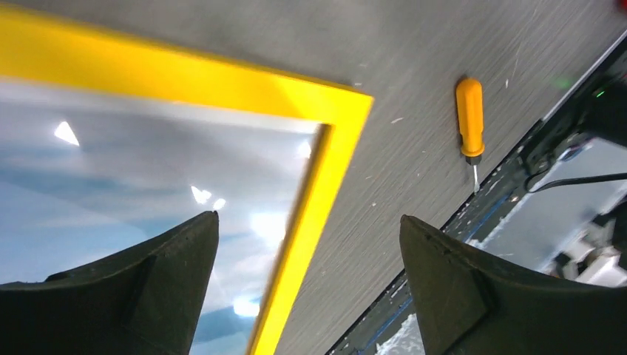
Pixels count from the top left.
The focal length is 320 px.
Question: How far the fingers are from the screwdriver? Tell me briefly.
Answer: Measured at the fingertips, my distance to the screwdriver is 171 millimeters.

